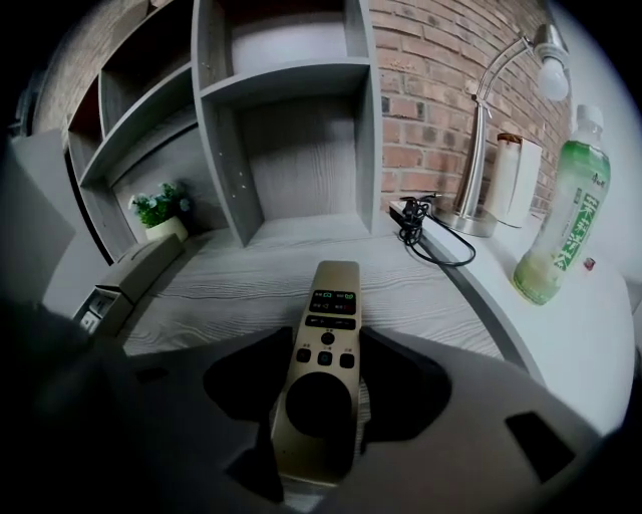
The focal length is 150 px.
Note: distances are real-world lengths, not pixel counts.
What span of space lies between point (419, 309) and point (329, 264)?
10.7cm

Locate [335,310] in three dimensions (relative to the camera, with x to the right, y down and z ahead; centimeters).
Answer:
(0.8, 4.0, 10.6)

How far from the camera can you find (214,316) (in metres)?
0.150

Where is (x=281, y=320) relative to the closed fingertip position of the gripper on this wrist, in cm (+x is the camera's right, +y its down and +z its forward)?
(-3.7, 1.4, 3.9)

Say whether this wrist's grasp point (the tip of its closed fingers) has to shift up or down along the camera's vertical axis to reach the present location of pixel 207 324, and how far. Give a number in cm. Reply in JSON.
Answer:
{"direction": "down", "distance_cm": 2.6}

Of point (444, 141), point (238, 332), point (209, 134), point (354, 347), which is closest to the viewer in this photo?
point (354, 347)

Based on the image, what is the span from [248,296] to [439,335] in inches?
8.42

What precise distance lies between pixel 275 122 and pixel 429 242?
1.237 feet

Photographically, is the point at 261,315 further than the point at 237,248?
No

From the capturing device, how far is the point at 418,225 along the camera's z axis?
8.89 inches

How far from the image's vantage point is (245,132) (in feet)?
0.835

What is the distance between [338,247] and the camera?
0.249m

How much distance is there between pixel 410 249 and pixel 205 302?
31.3cm

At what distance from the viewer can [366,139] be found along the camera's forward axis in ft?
0.693

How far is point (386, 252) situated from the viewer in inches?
8.85

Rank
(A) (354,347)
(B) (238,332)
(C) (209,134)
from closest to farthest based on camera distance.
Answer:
(A) (354,347)
(B) (238,332)
(C) (209,134)

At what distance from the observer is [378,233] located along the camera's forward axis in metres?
0.276

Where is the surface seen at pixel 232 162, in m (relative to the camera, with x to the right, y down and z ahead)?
(-0.172, -0.176, 0.232)

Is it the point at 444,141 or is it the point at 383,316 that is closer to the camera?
the point at 383,316

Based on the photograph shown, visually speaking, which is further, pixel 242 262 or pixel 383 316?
pixel 242 262

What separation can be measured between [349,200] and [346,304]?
1.015ft

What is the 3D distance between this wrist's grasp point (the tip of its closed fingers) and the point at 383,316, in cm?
7.4

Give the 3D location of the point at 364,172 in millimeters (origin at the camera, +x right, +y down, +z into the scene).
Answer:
(75, -156, 256)

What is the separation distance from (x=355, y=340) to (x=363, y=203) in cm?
26.9

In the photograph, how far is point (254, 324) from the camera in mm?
141

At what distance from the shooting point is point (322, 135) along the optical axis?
27.3 centimetres

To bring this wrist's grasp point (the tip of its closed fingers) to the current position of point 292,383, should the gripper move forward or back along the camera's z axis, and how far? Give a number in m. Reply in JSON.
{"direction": "back", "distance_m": 0.035}
